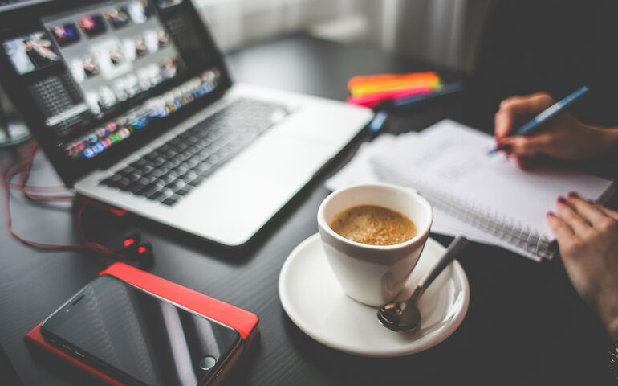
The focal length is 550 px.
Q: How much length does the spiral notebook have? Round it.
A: around 23 centimeters
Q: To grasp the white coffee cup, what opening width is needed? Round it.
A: around 8 centimeters
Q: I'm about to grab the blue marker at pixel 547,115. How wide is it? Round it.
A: around 1 centimeter
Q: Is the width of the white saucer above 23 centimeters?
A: no
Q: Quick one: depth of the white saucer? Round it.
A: around 38 centimeters
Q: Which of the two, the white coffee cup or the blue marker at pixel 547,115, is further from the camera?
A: the blue marker
